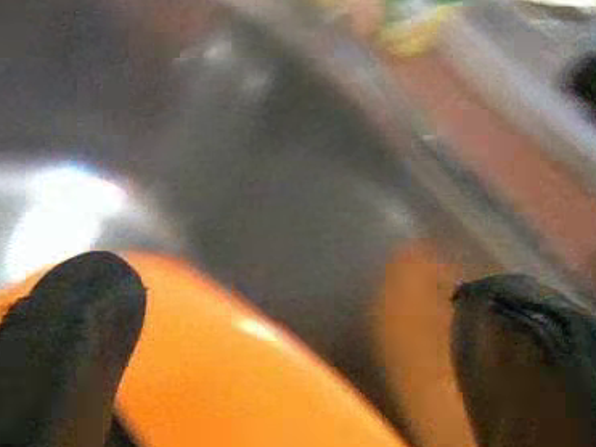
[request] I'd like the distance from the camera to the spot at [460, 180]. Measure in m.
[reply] About 0.289 metres
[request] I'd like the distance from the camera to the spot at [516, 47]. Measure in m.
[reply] About 0.440 metres
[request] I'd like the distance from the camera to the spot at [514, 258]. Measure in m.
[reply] About 0.269 metres
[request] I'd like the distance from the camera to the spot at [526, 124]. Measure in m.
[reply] About 0.397 metres
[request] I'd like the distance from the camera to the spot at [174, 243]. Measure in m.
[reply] About 0.363 metres
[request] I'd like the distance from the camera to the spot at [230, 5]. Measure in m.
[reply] About 0.320 metres
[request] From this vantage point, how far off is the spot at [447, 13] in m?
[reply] About 0.385 metres
